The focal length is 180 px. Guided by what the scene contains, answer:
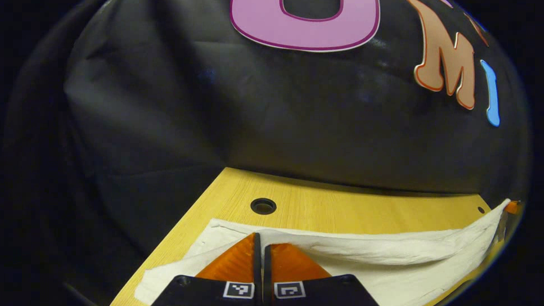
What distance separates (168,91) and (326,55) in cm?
33.3

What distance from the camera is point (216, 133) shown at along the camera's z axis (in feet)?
1.315

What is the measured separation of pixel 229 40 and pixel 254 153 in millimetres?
289

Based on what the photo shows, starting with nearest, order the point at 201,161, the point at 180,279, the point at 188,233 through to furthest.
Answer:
the point at 180,279 → the point at 188,233 → the point at 201,161

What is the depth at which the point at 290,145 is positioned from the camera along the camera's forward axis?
39.4 cm

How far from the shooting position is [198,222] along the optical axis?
11.17 inches

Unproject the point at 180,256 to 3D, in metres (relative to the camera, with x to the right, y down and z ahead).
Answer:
(-0.138, 0.181, 0.207)

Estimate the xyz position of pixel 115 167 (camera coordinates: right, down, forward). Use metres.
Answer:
(-0.408, 0.041, 0.336)

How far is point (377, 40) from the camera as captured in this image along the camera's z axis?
0.232 metres

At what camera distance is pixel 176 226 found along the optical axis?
265mm

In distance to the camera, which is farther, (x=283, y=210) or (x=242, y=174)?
(x=242, y=174)

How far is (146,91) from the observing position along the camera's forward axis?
308mm

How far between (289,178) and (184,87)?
34.6 centimetres

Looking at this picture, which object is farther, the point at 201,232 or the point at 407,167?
the point at 407,167

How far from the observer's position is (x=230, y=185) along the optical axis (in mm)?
396

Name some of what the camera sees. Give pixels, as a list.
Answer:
- white trousers (411, 278)

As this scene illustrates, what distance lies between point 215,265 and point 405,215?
0.443 meters

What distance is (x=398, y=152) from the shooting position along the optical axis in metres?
0.355
